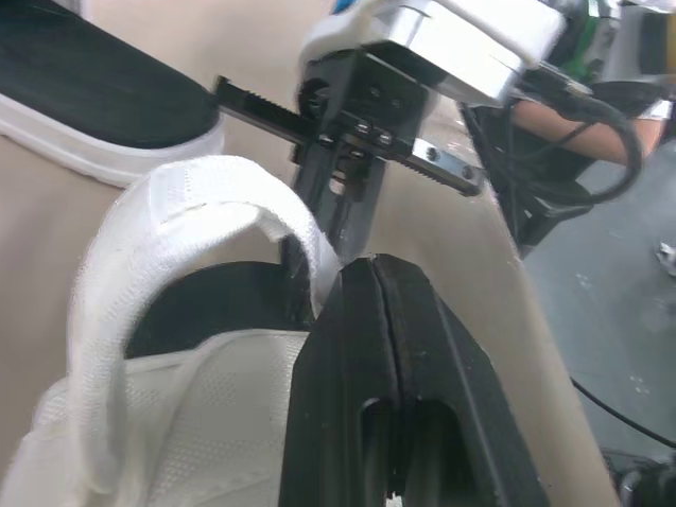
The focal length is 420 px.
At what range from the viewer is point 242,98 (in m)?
0.179

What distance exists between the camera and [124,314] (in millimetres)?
67

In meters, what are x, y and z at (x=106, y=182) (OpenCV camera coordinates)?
(-0.109, -0.033, 0.195)

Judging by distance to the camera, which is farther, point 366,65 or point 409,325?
point 366,65

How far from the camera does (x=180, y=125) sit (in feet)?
0.659

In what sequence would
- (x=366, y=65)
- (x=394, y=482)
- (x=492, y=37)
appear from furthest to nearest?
(x=366, y=65), (x=492, y=37), (x=394, y=482)

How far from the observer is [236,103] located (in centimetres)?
17.8

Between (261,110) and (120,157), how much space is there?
6.7 centimetres

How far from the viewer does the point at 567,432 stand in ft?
0.709

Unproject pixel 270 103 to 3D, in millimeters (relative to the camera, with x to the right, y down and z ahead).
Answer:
(-30, -66, 183)

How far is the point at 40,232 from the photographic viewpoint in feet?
0.580

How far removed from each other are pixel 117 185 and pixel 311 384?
17.6 centimetres

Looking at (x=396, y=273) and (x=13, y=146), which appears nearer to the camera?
(x=396, y=273)

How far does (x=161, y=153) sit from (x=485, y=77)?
14.5cm

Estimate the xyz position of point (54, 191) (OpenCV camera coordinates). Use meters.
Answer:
(-0.131, -0.029, 0.191)

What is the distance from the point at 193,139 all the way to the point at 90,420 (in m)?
0.158

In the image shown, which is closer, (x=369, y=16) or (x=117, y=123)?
(x=369, y=16)

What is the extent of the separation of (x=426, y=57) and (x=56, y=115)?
16.3cm

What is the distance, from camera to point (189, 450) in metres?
0.084

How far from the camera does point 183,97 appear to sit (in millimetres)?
216

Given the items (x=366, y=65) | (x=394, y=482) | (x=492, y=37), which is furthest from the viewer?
(x=366, y=65)

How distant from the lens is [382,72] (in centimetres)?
15.3

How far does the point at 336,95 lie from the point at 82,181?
0.134 m
